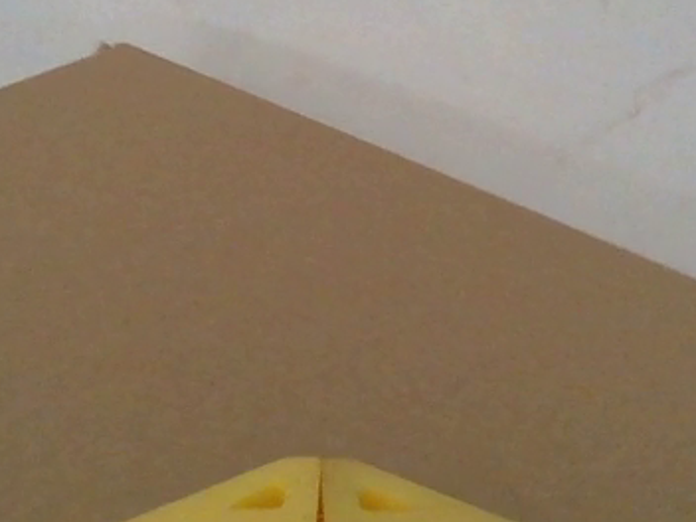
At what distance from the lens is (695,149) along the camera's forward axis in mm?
274

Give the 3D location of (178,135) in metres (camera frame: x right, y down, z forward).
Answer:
(-0.053, -0.039, 0.238)

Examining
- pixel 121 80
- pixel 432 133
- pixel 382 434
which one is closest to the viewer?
pixel 382 434

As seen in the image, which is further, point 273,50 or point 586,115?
point 273,50

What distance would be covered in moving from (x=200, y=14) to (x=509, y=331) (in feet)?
0.763

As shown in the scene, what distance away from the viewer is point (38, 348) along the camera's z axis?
159mm

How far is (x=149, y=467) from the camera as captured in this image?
0.455ft

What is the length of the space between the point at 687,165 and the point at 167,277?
0.619ft

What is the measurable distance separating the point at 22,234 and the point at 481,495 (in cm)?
12.4

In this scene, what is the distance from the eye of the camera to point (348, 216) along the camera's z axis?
212 mm

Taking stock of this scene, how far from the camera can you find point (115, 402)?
0.150 meters

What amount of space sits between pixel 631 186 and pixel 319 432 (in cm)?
17.6

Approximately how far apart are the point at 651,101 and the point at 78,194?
0.660 feet

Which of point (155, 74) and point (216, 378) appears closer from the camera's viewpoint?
point (216, 378)

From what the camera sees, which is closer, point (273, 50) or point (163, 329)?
point (163, 329)

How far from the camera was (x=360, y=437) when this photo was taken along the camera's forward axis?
0.490ft

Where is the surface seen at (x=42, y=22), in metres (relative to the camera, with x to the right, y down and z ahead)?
(-0.152, -0.118, 0.372)

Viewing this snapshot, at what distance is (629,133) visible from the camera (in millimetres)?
281

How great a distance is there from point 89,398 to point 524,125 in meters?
0.200

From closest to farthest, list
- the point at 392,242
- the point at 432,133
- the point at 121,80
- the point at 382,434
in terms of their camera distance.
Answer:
the point at 382,434, the point at 392,242, the point at 121,80, the point at 432,133

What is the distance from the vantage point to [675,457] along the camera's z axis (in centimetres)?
15.8

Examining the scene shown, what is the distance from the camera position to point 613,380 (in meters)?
0.173

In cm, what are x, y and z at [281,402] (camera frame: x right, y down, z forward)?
(-1.3, 2.8, 15.5)
